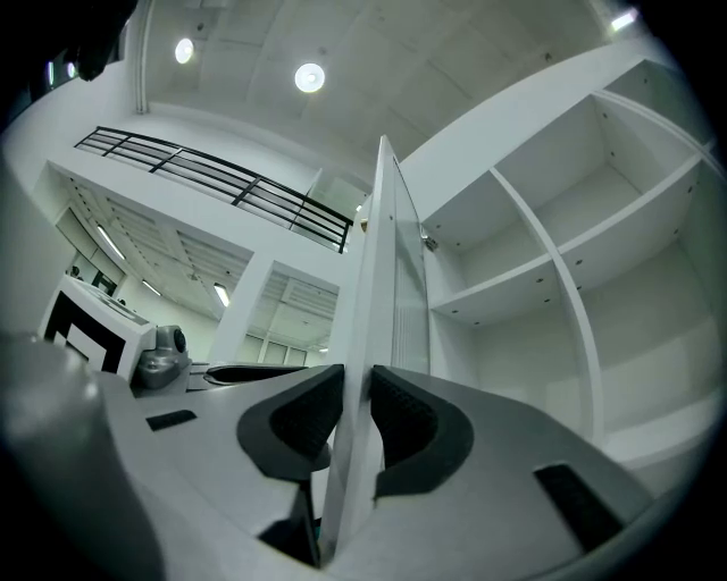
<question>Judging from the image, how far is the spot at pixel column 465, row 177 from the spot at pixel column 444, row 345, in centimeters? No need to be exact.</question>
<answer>I get 89 cm.</answer>
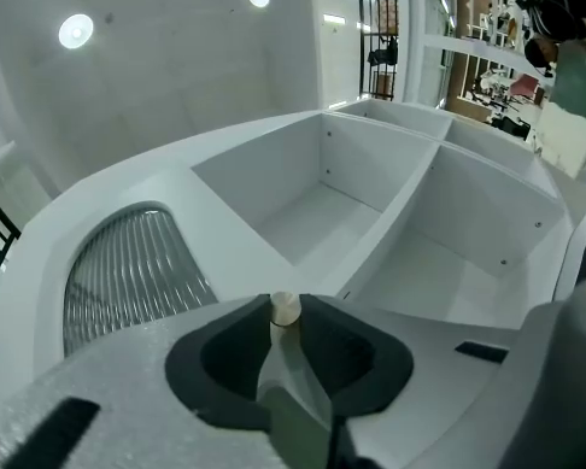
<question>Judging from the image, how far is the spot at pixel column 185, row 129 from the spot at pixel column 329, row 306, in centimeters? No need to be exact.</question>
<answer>I get 457 cm.</answer>
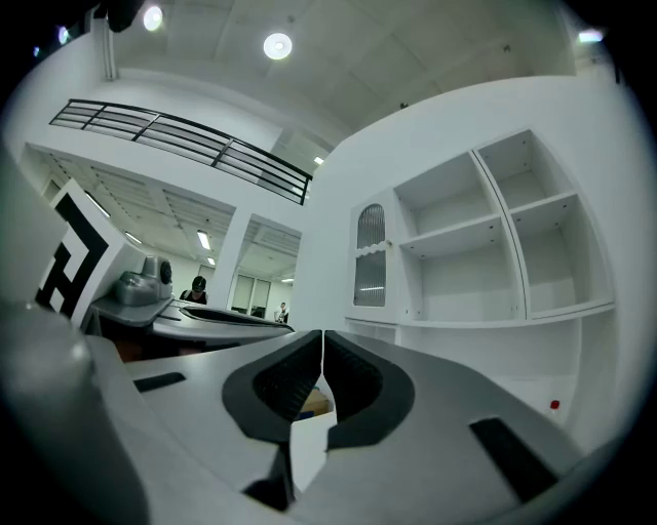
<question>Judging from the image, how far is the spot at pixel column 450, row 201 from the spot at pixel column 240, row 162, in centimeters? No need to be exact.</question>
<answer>I get 283 cm.</answer>
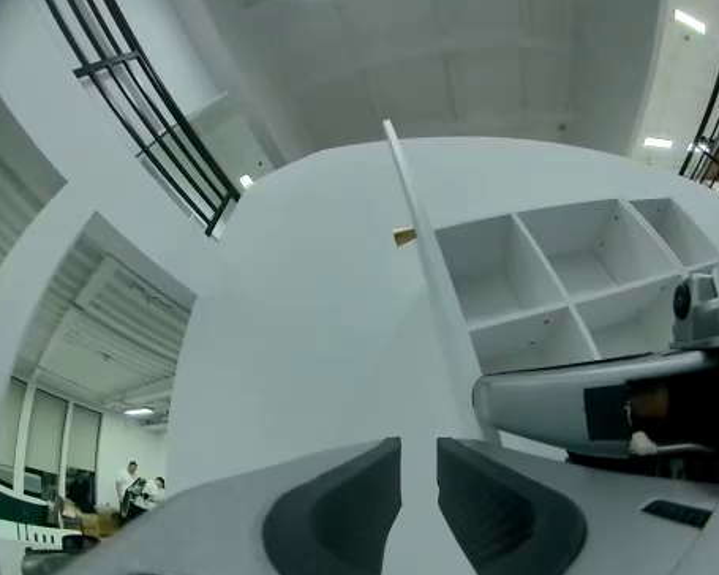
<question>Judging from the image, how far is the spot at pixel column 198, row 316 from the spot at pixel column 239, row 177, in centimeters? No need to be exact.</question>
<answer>I get 294 cm.</answer>
